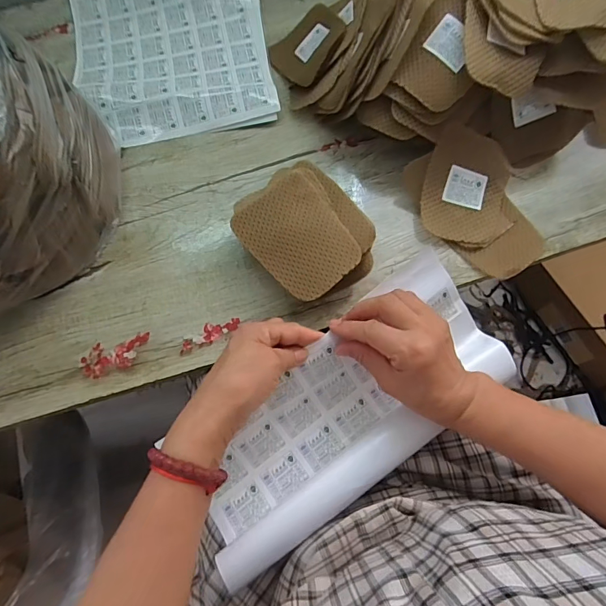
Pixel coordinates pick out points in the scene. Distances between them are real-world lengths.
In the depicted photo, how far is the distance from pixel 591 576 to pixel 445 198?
0.364 metres

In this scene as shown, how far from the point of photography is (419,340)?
32.7 centimetres

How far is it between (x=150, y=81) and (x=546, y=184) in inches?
20.04

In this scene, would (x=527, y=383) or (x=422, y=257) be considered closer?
(x=422, y=257)

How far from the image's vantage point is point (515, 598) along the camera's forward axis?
0.187 metres

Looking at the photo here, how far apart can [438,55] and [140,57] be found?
1.323 ft

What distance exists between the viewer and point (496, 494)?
15.02 inches

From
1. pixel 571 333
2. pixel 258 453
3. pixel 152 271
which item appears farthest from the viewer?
pixel 571 333

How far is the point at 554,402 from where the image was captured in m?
0.903

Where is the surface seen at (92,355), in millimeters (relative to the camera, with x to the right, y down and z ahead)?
(-221, 55, 427)

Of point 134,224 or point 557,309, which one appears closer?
point 134,224

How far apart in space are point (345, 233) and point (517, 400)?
214 millimetres

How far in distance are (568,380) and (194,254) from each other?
0.903m

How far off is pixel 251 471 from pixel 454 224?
0.337 m

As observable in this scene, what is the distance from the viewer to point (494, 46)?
0.411m

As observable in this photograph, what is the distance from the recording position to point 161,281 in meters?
0.454

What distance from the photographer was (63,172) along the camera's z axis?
0.383 metres

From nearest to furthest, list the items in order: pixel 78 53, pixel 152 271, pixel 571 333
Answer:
1. pixel 152 271
2. pixel 78 53
3. pixel 571 333

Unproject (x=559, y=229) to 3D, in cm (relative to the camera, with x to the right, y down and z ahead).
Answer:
(29.3, -8.3, 46.3)

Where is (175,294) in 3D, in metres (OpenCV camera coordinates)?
(-0.141, -0.010, 0.448)

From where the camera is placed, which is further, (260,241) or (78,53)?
(78,53)

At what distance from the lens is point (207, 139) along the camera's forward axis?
1.690 feet

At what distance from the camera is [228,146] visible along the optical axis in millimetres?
509
